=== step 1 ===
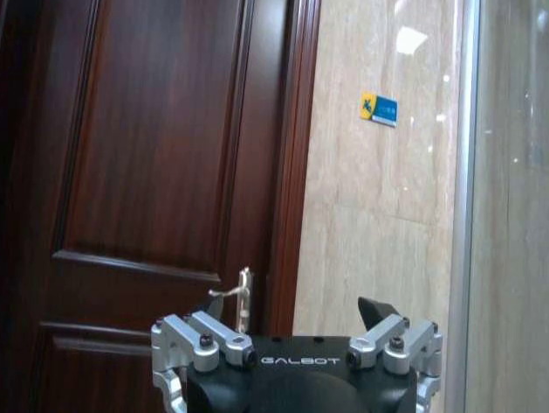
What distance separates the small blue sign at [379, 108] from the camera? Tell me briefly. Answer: I'd estimate 83.2cm.
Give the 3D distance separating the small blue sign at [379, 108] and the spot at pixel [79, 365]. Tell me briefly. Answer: The distance is about 95.2cm.
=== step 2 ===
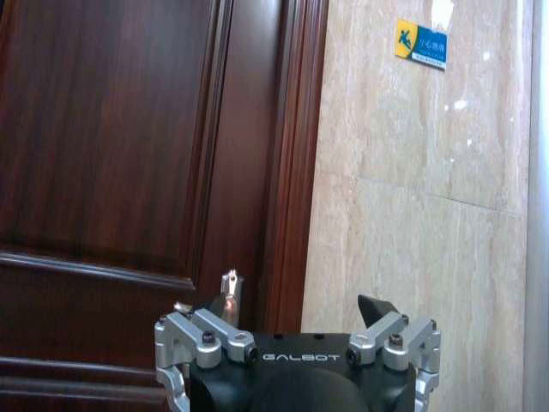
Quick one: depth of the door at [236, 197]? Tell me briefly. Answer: The camera is 57.6cm from the door at [236, 197].
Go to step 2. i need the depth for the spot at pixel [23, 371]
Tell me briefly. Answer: Its depth is about 47.8cm.
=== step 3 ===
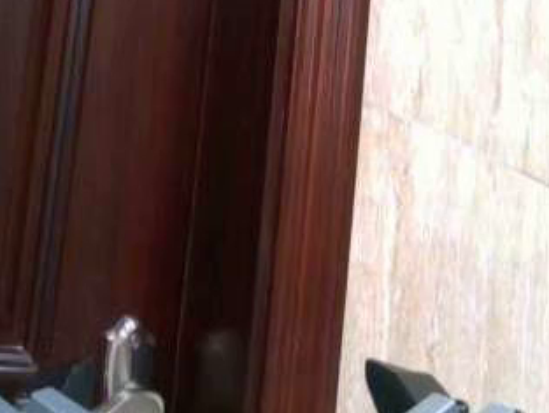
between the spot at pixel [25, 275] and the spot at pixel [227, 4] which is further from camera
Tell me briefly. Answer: That's the spot at pixel [227, 4].
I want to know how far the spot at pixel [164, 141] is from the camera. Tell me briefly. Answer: Around 47.6cm.
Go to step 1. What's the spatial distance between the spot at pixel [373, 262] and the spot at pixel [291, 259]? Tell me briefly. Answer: My estimate is 24.1cm.
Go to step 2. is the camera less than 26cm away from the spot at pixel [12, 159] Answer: Nope
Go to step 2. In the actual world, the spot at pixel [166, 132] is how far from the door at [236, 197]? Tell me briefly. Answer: About 17.0cm, straight-line.
